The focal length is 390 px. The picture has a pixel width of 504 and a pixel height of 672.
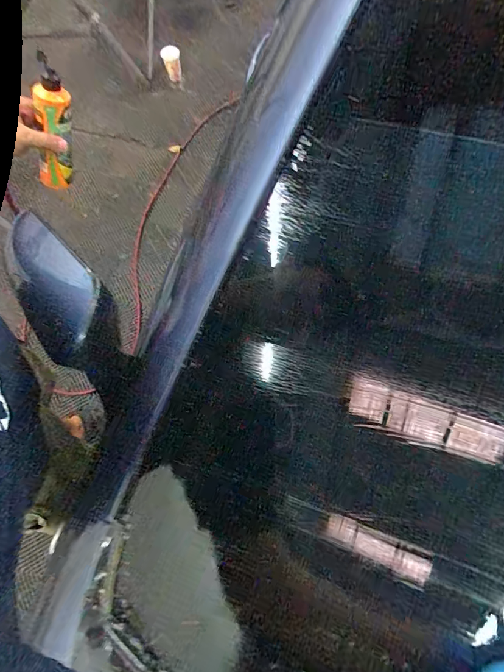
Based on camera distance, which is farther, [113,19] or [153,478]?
[113,19]

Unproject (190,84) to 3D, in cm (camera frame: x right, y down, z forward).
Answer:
(-38.1, -155.1, 244.1)

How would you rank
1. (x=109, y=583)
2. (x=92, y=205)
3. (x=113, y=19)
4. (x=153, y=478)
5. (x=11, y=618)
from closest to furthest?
(x=11, y=618) < (x=109, y=583) < (x=153, y=478) < (x=92, y=205) < (x=113, y=19)

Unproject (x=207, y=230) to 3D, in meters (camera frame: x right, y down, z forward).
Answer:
(-0.213, -0.510, 1.910)

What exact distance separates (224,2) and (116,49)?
2.452ft

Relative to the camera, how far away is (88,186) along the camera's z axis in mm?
1888

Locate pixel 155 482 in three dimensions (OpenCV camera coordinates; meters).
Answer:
(-0.136, 0.207, 0.556)

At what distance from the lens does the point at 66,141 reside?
24.62 inches

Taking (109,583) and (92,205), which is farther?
(92,205)

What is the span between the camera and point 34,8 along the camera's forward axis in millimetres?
1921

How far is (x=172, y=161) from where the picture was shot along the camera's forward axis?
1983mm

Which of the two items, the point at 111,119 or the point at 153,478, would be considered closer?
the point at 153,478

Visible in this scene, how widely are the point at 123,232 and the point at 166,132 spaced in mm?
583

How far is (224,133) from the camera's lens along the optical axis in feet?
6.526

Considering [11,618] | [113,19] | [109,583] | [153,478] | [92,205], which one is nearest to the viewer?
[11,618]

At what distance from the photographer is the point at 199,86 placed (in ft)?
7.831

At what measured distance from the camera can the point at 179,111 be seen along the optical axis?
198.6cm

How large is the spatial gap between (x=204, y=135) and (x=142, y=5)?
30.66 inches

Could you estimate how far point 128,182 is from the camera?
1.954m

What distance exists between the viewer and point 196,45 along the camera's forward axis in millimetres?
2304

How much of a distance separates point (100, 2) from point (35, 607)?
271.3 cm

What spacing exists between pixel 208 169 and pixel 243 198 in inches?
9.00

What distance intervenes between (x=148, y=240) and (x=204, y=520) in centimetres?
151.3
